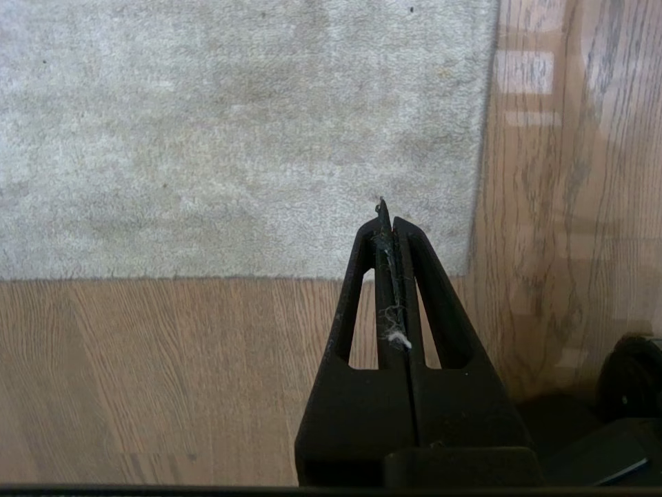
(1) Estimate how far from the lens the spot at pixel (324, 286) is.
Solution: 52.7 centimetres
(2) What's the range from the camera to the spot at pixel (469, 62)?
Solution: 41.7 centimetres
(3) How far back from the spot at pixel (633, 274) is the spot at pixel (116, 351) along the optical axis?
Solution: 9.4 centimetres
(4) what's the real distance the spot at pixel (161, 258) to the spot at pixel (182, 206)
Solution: 7.1 centimetres
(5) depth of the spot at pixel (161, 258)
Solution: 52.1 centimetres
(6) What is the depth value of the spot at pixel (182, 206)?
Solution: 49.6 centimetres
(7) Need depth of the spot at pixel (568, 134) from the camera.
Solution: 44.7 centimetres
